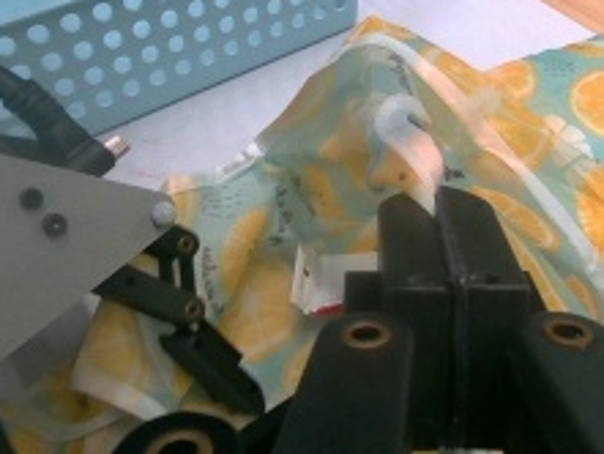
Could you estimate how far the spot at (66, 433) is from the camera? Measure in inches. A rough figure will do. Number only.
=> 9
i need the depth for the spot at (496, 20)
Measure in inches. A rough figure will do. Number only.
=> 15
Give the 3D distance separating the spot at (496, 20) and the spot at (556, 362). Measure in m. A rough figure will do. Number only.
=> 0.36
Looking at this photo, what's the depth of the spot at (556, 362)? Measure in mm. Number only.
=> 63
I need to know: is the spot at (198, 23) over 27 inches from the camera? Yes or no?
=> No.
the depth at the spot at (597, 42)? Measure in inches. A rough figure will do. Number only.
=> 13
